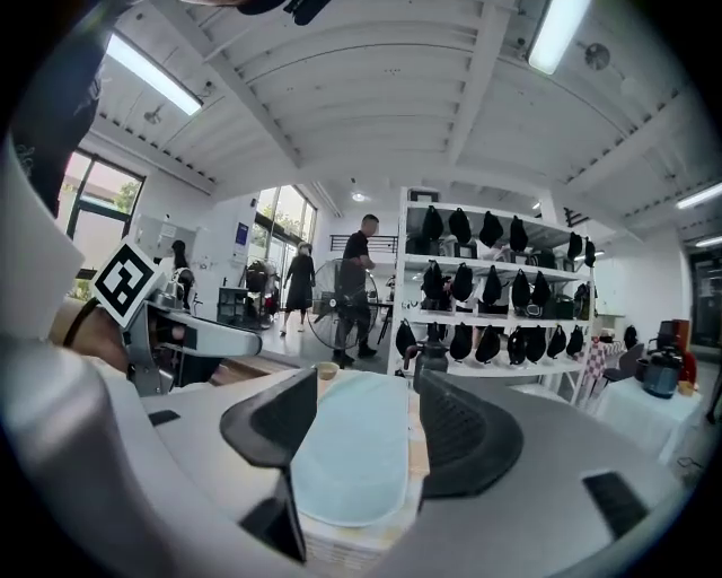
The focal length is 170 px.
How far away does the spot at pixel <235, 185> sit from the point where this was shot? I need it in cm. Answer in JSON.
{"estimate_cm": 229.2}
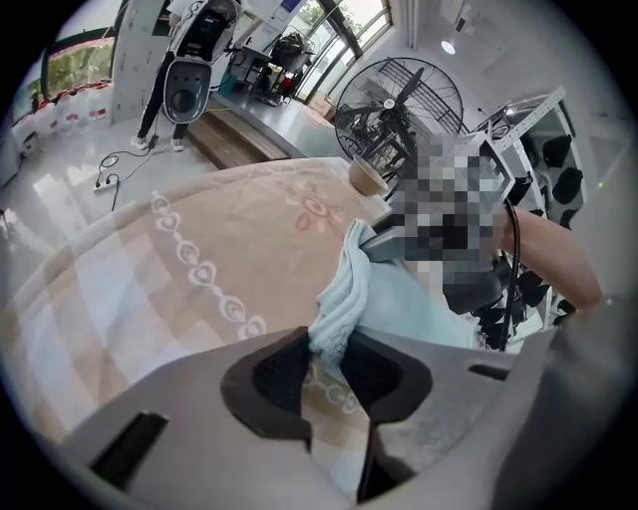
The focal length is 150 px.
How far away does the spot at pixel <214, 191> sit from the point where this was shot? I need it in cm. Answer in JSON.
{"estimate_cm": 12.1}
